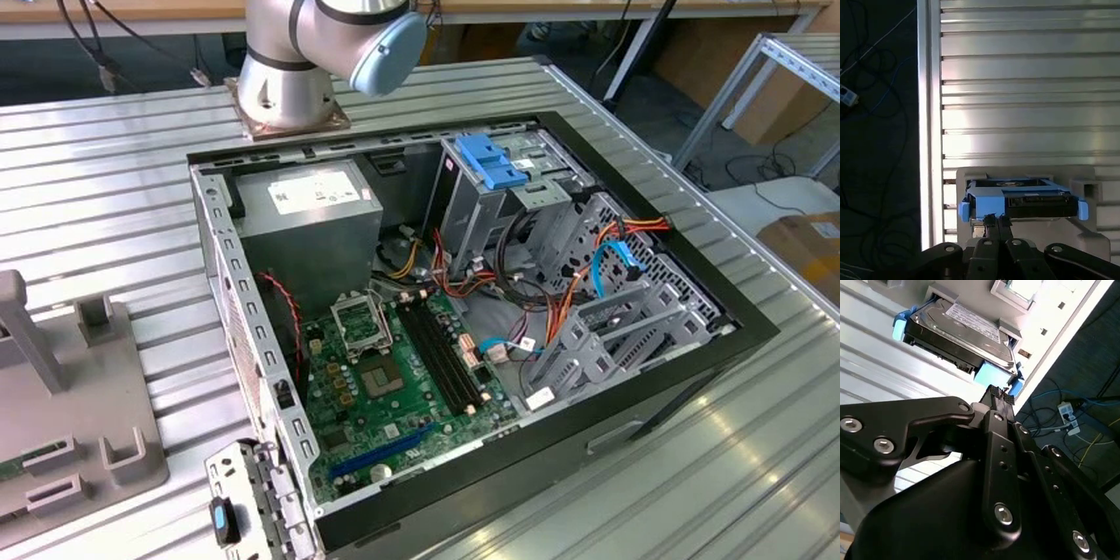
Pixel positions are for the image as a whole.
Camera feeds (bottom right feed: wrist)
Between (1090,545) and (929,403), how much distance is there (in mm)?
79

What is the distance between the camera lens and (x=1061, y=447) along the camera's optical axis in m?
1.490

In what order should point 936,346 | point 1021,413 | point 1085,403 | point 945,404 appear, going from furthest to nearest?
point 1021,413 > point 1085,403 > point 936,346 > point 945,404

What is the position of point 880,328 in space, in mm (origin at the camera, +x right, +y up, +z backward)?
(-144, 131, -331)

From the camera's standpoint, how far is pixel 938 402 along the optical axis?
10.6 cm

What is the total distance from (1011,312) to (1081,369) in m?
1.018

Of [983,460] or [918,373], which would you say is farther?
[918,373]

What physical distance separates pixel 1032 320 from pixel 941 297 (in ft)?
0.410

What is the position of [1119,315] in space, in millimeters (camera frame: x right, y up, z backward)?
(640, 482, -1038)

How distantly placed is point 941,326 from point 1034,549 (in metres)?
0.174

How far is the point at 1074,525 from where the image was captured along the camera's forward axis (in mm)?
71

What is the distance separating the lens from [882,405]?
3.43 inches

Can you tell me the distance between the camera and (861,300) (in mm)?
311

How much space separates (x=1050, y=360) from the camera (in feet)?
1.140

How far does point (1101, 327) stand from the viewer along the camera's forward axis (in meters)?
1.071

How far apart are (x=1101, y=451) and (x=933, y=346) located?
1.565 metres

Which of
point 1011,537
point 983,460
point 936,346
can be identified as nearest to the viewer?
point 1011,537

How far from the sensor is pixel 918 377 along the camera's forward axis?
0.372 metres

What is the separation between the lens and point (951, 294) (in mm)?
279

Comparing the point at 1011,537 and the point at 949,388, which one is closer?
the point at 1011,537

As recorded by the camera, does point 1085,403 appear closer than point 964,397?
No

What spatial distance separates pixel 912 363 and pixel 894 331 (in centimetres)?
19.3

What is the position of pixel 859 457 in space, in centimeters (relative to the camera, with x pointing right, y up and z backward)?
(-3.5, -1.1, -6.6)
